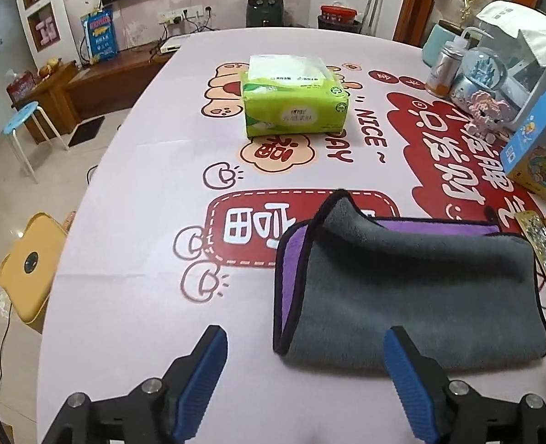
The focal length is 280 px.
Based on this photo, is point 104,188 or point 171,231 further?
point 104,188

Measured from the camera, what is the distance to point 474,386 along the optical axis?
0.598 feet

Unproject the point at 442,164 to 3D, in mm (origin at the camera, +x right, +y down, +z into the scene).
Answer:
(239, -91, 349)

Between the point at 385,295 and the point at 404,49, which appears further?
the point at 404,49

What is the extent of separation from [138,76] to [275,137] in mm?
1749

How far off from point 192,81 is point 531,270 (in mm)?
616

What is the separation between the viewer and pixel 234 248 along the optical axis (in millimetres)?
273

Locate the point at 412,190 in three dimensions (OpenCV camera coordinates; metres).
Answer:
(0.171, -0.043, 0.317)

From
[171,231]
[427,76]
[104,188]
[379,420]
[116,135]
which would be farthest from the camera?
[427,76]

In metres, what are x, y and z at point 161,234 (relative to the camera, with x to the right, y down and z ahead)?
(-0.118, 0.011, 0.283)

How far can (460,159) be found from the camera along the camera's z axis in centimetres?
36.0

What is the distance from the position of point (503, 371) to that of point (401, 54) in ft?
2.450

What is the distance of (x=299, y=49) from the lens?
22.16 inches

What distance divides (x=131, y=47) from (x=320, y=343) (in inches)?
94.98

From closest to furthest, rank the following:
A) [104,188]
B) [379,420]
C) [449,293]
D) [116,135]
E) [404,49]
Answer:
[379,420] → [449,293] → [104,188] → [116,135] → [404,49]

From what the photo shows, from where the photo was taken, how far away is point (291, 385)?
0.652 feet

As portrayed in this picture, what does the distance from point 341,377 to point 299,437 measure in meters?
0.062

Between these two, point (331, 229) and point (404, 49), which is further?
point (404, 49)

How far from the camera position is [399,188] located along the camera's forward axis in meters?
0.317

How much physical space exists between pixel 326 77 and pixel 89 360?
1.420 ft

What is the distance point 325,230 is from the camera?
239 mm

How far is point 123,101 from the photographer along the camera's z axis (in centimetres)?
171.1

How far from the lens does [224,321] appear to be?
23.1 cm
